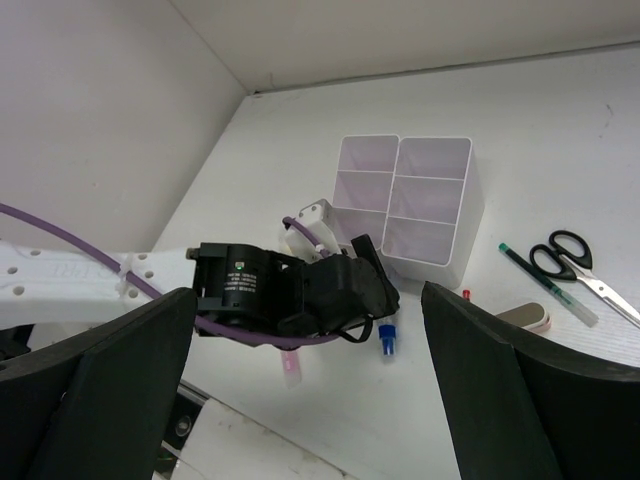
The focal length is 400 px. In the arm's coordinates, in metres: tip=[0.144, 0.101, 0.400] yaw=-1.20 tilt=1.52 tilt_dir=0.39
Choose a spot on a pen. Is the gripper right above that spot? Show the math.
Pen: pixel (590, 319)
Where the gripper would land: (484, 447)
Gap right in the image ~ 0.143 m
Gap up in the image ~ 0.115 m
Image right, in the arm's axes = (cos(yaw), sin(yaw)) = (cos(-1.20), sin(-1.20)) = (0.362, -0.932)
Image up, in the arm's axes = (-sin(yaw), cos(yaw)) = (0.932, 0.362)
Move = gap right * image right + gap up * image up = 0.143 * (0.362, -0.932) + 0.115 * (0.932, 0.362) = (0.159, -0.092) m
Goal = tip + move = (0.144, 0.101) + (0.159, -0.092) = (0.303, 0.009) m
Length of the move = sqrt(0.159**2 + (-0.092)**2) = 0.184 m
Lined up (within 0.02 m)? 0.184 >= 0.02, so no
